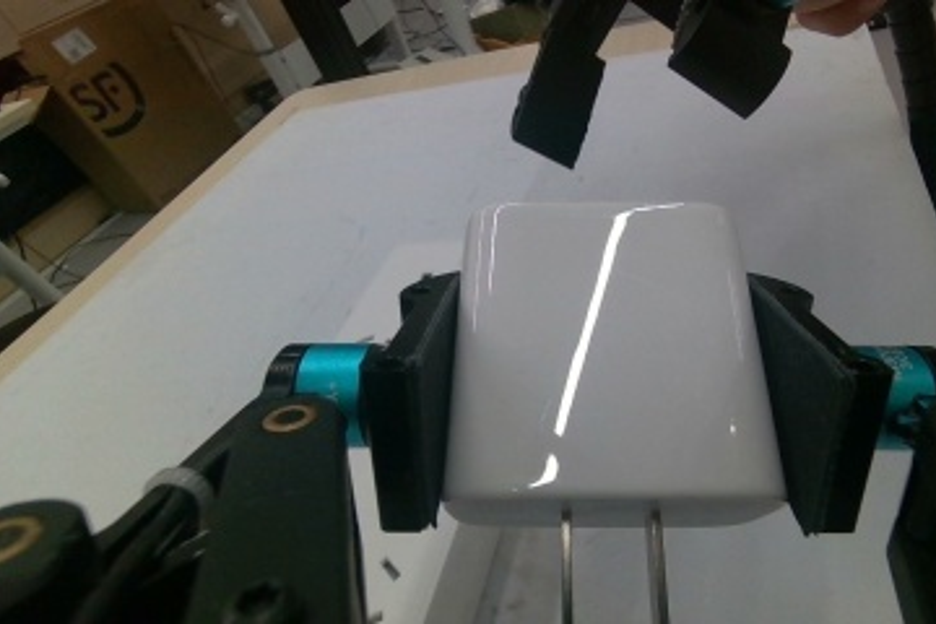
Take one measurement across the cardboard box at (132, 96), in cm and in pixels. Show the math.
True size ≈ 54.9 cm
Opposite edges: (59, 143), (186, 62)
Apparent size = √((186 - 59)² + (143 - 62)²) = 151 px
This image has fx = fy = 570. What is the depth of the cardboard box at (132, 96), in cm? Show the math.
Depth = focal length · true size / apparent size = 570 · 54.9 / 151 = 207.2 cm
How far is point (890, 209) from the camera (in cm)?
24.8
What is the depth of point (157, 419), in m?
0.277
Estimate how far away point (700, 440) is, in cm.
6.9
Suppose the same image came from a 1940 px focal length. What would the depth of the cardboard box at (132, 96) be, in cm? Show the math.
Depth = focal length · true size / apparent size = 1940 · 54.9 / 151 = 705.3 cm
